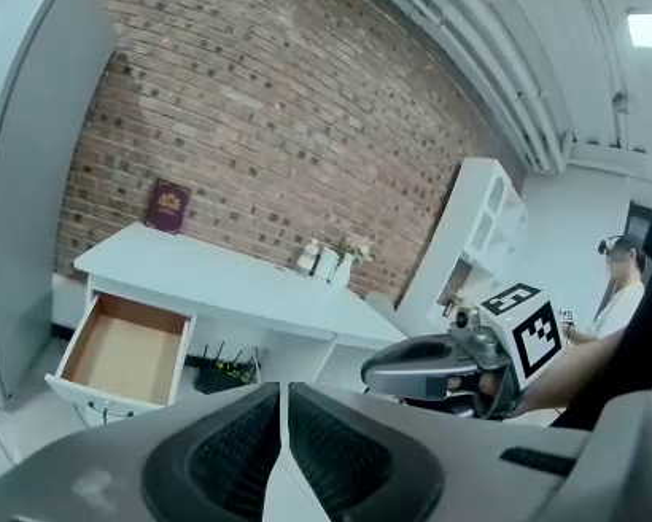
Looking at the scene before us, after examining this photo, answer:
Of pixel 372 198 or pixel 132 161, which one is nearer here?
pixel 132 161

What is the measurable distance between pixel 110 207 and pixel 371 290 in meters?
1.619

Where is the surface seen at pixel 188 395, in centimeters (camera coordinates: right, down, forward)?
(-66.2, 68.2, 97.4)

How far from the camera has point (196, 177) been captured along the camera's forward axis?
3.147ft

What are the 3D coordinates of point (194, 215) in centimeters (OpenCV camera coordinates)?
(-60.6, -21.9, 100.6)

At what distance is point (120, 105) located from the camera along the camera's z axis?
693 mm

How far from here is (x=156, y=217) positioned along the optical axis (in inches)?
34.88

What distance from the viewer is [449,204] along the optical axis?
5.549ft

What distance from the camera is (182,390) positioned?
97.3 centimetres

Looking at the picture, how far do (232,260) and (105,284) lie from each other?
22.52 inches

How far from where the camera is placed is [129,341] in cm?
55.2

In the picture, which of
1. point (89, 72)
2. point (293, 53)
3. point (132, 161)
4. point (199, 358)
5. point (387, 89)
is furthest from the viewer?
point (387, 89)

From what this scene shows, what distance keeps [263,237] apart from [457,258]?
1.237m

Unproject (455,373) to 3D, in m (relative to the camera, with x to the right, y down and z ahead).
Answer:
(0.119, 0.098, 0.198)

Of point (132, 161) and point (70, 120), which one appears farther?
point (132, 161)

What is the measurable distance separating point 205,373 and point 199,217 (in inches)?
33.03

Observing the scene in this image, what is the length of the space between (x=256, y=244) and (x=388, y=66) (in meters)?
1.313

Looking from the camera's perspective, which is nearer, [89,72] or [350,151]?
[89,72]

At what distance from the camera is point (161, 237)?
844mm

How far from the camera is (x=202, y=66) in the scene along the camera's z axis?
2.658 ft

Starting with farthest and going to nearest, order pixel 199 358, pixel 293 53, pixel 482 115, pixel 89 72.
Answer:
pixel 482 115
pixel 199 358
pixel 293 53
pixel 89 72

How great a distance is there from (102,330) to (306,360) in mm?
783

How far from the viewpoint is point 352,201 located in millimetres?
1394
